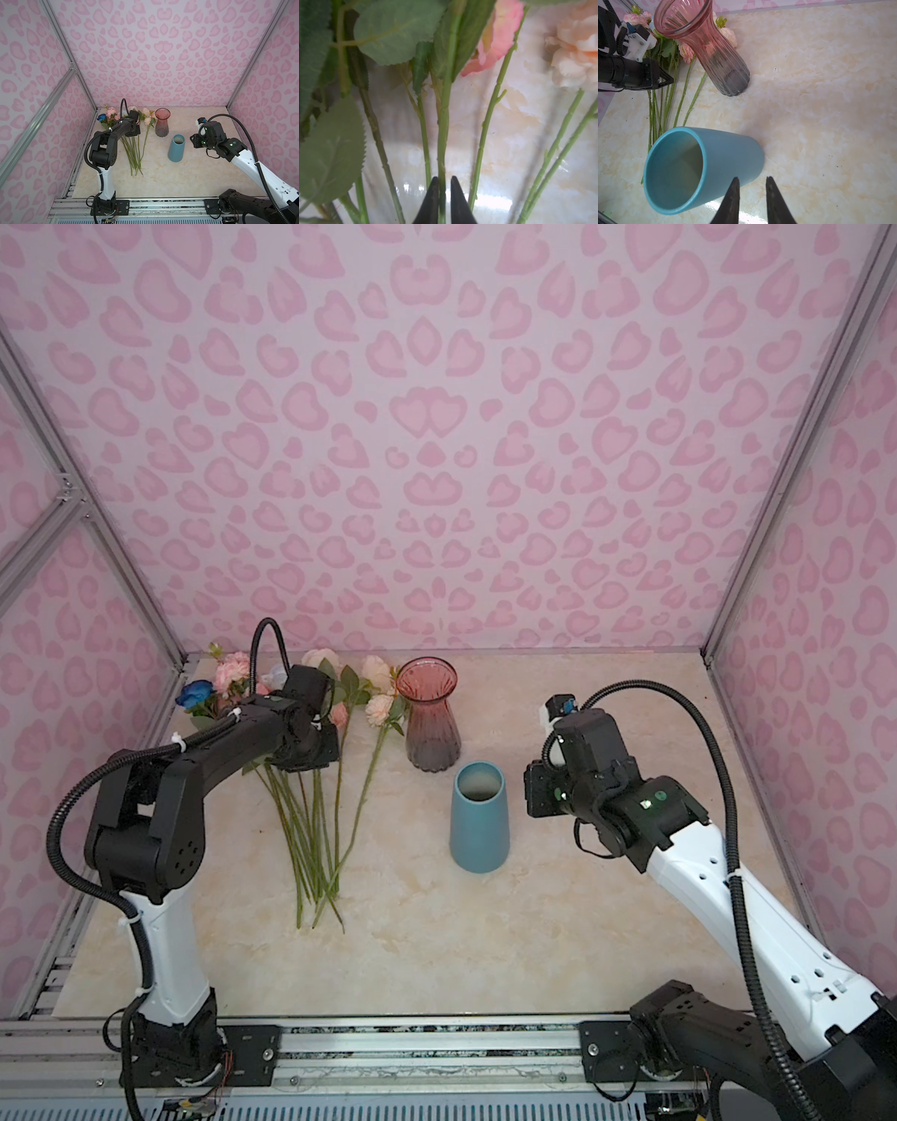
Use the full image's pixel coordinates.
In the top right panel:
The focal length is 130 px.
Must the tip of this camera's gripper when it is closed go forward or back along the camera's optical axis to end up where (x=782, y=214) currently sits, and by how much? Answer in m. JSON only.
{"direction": "back", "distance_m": 0.034}

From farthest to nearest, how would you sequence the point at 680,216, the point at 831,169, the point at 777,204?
the point at 680,216 > the point at 831,169 > the point at 777,204

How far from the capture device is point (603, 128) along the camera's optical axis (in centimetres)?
49.5

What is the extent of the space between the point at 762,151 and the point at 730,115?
0.130 m

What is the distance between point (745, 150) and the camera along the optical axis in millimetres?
189

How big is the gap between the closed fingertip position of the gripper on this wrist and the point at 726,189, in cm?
6.2

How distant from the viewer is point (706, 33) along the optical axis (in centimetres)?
20.3

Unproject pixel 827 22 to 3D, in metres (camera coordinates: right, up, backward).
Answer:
(0.230, 0.241, -0.353)

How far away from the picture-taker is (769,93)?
1.123 feet

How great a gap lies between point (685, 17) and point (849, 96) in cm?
36.9

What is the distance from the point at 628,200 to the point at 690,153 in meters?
0.382

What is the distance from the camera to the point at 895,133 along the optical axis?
241 millimetres

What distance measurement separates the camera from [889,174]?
0.227m

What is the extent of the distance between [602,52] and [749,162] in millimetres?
332

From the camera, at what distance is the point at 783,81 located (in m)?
0.340

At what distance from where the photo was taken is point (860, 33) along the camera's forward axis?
1.041 feet

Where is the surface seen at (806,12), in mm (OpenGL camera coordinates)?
(184, 288, -383)

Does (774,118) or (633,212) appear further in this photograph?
(633,212)

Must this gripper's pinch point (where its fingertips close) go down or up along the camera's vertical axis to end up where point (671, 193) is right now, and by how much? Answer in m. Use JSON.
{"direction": "down", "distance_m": 0.028}

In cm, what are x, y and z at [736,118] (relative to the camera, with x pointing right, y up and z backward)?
(-3.0, -1.7, -35.0)

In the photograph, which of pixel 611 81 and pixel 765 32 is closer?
pixel 611 81

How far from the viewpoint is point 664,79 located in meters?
0.394

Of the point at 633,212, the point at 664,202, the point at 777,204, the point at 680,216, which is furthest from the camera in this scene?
the point at 633,212

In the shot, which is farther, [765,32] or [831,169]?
[765,32]

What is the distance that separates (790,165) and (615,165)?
1.822ft

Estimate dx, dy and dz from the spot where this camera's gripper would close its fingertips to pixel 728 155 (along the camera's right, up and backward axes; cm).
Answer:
(-2.3, 0.6, -4.7)

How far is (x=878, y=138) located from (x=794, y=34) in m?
0.325
